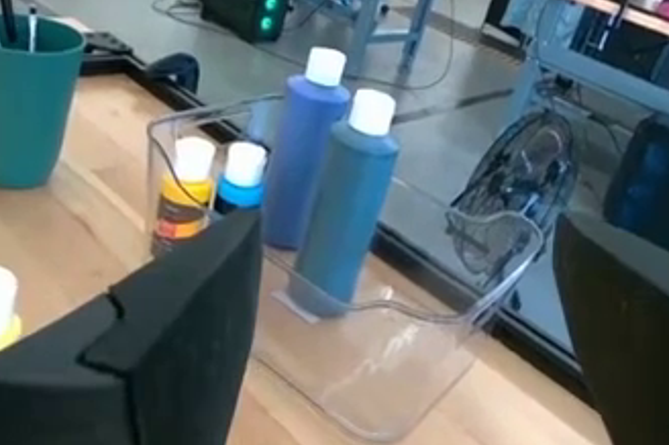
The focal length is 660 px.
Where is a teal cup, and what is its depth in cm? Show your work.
Position in the image: (21, 88)
Edges: (22, 13), (33, 186)
Apparent size = sqrt((33 - 22)^2 + (186 - 13)^2) = 173 px
Real size ≈ 13.9 cm
Distance from the camera = focal length * real size / apparent size = 660 * 13.9 / 173 = 53.0 cm
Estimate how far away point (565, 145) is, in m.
1.953
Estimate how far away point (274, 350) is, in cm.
44.0
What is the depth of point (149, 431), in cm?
6.2
